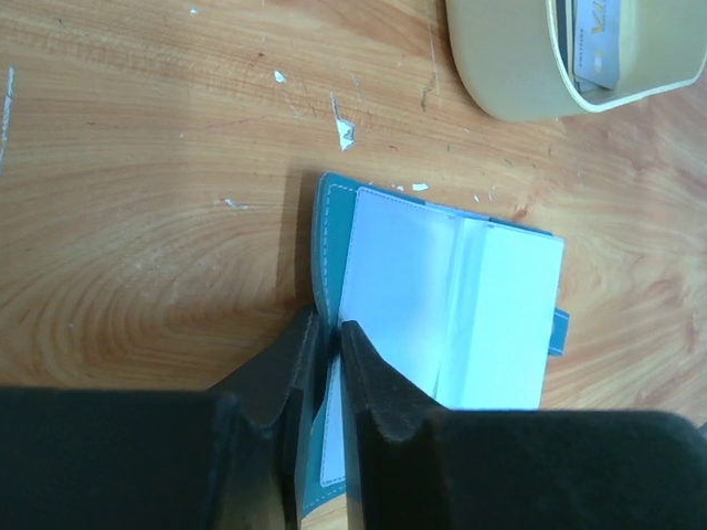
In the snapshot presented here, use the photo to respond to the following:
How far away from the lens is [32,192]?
98mm

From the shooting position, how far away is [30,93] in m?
0.10

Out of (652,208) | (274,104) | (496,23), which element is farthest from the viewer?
(652,208)

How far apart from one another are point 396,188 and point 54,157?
4.34 inches

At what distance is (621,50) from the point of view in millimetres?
282

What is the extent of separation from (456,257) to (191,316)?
4.19 inches

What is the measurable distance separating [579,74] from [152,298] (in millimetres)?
230

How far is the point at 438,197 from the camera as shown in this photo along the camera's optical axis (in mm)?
192

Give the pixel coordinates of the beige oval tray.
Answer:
(516,66)

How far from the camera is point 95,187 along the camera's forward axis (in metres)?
0.11

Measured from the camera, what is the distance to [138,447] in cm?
3.2

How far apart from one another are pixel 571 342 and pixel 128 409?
0.30 metres

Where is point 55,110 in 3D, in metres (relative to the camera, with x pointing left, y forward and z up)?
(0.065, 0.100, 0.034)

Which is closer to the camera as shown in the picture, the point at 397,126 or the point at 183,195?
the point at 183,195

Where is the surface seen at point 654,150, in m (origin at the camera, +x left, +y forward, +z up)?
(-0.221, 0.360, 0.084)

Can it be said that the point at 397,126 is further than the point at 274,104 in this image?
Yes

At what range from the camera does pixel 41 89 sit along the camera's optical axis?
98mm

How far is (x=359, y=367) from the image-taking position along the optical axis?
0.10m
